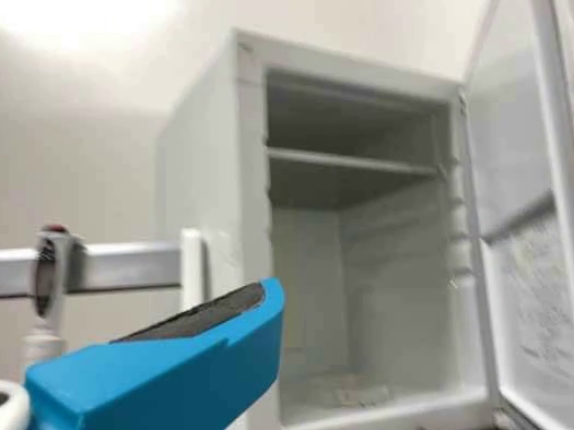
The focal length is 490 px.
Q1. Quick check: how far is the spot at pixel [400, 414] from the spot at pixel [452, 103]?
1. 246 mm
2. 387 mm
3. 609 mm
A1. 2. 387 mm

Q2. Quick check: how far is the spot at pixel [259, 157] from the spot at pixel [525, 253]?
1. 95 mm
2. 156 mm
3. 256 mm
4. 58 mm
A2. 3. 256 mm

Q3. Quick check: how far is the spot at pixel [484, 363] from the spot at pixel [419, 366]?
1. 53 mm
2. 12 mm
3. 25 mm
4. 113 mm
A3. 4. 113 mm

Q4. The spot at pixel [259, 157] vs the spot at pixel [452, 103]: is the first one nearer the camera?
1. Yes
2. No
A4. 1. Yes

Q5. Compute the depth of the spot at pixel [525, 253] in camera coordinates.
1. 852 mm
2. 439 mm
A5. 2. 439 mm

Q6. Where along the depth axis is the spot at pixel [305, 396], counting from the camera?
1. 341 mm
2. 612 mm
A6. 2. 612 mm

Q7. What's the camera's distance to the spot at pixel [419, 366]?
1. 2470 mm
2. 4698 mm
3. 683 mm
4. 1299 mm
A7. 3. 683 mm

